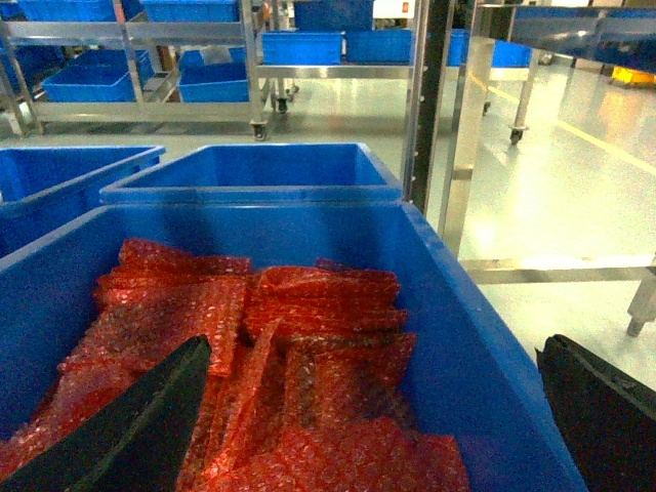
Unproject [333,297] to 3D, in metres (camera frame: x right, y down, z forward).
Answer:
(-0.002, 0.042, 0.395)

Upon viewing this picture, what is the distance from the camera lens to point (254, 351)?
332mm

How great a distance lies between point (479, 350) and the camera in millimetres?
220

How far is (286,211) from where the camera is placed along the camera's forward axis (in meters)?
0.46

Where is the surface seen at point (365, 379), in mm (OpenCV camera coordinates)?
(25, 108, 353)

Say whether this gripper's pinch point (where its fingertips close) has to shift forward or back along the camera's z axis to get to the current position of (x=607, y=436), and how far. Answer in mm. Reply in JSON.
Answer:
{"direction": "back", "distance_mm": 23}

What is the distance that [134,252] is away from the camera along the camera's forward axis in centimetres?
42.1

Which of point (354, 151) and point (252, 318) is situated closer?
point (252, 318)

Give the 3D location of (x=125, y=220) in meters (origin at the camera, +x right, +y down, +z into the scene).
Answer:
(-0.232, -0.036, 0.452)

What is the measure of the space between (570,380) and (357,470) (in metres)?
0.15

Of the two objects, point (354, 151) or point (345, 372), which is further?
point (354, 151)

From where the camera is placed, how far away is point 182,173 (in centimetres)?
69.9

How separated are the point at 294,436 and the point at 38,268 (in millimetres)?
253

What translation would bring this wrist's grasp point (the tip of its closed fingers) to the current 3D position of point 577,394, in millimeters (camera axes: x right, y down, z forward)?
(42, 7, -16)

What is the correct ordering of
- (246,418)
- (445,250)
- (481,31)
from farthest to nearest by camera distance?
1. (481,31)
2. (445,250)
3. (246,418)

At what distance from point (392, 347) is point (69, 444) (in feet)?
1.07

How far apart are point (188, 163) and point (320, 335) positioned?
0.50 m

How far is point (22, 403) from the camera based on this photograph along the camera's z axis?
301 mm

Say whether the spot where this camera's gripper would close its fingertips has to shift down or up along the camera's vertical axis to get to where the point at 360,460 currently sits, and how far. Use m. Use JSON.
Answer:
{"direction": "down", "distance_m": 0.087}

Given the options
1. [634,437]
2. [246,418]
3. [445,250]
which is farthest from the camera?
[445,250]

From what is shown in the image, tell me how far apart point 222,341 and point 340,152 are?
0.64 m

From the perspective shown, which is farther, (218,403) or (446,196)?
(446,196)

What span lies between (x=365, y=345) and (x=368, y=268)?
13.4 centimetres

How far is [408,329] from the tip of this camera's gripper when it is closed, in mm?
284

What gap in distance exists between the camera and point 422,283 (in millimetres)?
339

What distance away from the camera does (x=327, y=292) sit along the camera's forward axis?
39.3 cm

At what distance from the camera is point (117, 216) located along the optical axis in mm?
450
